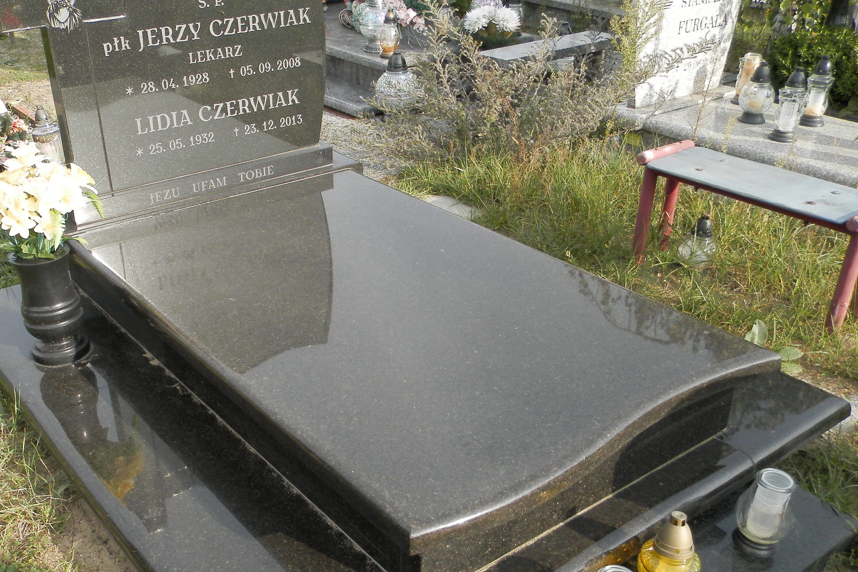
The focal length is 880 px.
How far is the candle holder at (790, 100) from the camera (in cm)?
343.0
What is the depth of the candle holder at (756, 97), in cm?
367.7
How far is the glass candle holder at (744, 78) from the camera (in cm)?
460.7
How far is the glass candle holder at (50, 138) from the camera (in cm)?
442.0
